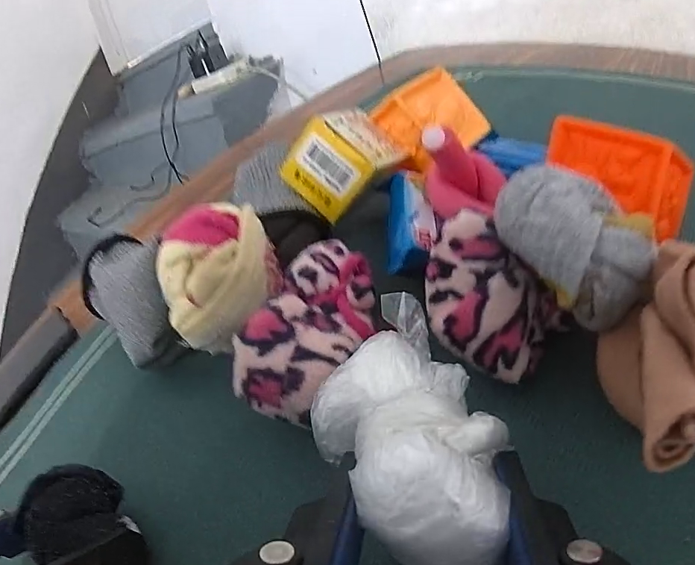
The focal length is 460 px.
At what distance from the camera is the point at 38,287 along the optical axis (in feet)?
4.70

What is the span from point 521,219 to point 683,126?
0.29 meters

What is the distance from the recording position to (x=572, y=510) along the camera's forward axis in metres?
0.12

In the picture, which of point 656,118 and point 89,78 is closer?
point 656,118

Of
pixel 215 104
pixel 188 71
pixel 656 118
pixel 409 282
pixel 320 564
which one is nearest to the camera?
pixel 320 564

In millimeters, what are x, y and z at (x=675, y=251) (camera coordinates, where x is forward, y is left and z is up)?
(108, -93, 12)

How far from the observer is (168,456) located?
19.0cm

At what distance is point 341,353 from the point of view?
0.16 meters

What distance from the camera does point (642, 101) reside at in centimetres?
33.9

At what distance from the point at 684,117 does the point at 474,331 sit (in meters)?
0.33

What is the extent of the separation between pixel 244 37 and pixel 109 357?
0.99m

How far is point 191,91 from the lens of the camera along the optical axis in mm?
1067

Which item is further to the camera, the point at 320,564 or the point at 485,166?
the point at 485,166

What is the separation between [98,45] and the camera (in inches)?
55.94

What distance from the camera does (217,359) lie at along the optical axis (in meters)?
0.23

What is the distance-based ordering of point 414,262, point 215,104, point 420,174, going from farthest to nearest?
point 215,104, point 420,174, point 414,262

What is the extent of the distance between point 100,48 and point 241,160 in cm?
151.6

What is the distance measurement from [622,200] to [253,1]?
3.391 ft

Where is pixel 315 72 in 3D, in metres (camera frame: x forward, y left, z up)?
(0.943, 0.085, 0.465)

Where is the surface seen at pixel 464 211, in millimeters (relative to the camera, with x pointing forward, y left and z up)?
(161, -41, 26)

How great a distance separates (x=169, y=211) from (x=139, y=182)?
39.97 inches

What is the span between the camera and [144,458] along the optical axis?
0.19 meters

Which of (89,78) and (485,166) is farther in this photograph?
(89,78)
